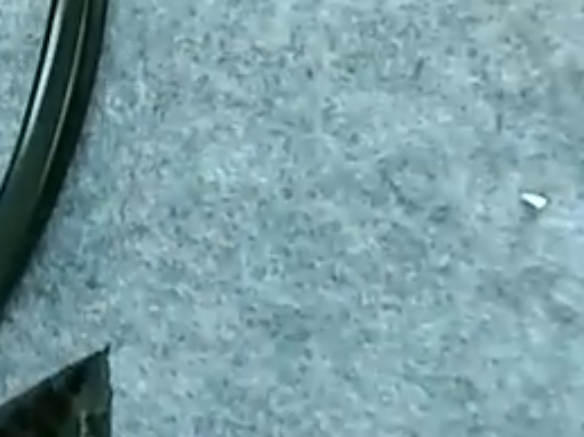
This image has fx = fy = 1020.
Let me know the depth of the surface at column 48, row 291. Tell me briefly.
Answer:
16.1cm.
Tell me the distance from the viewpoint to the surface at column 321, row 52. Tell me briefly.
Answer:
I'd estimate 15.3cm.
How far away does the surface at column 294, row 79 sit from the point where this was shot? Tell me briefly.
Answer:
The depth is 15.4cm.
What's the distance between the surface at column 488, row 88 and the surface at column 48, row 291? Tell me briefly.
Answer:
Best guess: 7.4cm.
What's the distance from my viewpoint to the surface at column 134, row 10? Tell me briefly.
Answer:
Depth: 16.0cm.
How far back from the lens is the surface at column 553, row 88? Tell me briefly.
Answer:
14.6cm or so.
